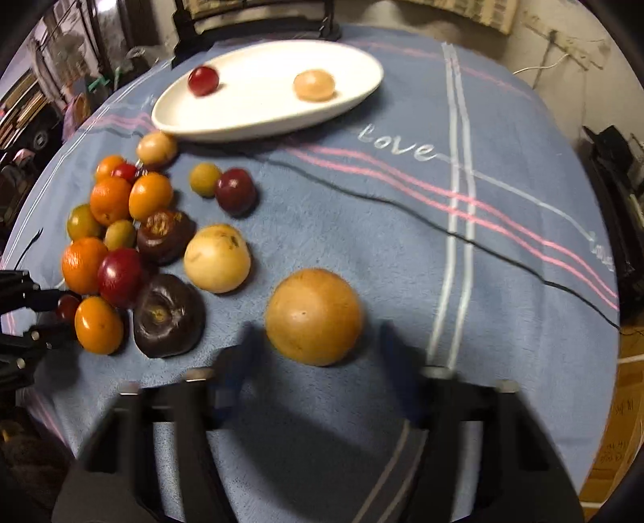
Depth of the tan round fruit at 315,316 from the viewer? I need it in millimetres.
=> I'd estimate 96 millimetres.
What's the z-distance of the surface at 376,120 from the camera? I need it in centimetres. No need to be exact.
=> Somewhere near 19 centimetres.
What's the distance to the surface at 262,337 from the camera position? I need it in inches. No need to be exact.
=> It's 5 inches away.
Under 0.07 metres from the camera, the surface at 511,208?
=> No
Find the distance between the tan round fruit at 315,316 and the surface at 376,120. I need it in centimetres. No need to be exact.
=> They're about 19 centimetres apart.
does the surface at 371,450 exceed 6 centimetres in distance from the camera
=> Yes
